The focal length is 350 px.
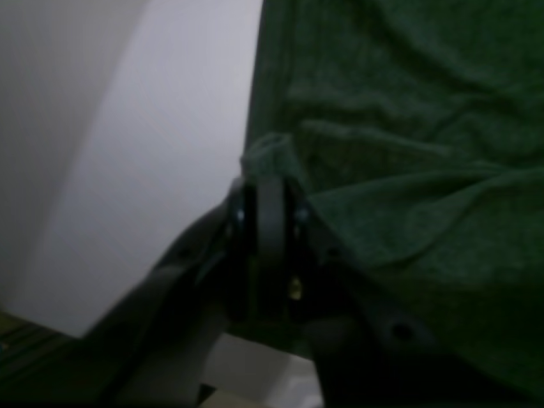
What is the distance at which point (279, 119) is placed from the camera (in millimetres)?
228

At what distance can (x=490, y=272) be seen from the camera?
0.196 metres

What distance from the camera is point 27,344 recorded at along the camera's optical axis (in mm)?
529

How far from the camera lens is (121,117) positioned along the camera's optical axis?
282 mm

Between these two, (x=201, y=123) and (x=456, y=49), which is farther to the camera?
(x=201, y=123)

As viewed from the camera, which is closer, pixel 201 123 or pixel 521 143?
pixel 521 143

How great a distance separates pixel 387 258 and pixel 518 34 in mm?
134

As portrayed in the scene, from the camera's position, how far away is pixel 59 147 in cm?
31.2

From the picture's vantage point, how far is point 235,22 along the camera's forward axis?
9.21 inches

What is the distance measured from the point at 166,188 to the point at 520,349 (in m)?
0.255

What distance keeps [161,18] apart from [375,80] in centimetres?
16.3

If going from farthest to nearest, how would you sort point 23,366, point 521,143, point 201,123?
point 23,366 > point 201,123 > point 521,143

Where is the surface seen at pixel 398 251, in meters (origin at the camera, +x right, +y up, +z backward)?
(0.075, -0.029, -0.208)

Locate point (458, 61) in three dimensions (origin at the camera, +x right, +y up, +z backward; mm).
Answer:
(99, 76, -190)

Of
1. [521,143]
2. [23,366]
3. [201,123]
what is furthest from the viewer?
[23,366]

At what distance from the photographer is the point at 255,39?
229 mm

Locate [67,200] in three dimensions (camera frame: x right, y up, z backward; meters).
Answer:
(-0.190, 0.003, -0.315)

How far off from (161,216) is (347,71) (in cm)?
17.2

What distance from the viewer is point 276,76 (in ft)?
0.742

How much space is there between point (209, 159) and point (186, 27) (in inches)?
3.72

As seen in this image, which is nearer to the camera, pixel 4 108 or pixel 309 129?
pixel 309 129

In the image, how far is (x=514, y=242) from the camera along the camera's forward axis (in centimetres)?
19.1

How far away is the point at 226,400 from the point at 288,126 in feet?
0.715
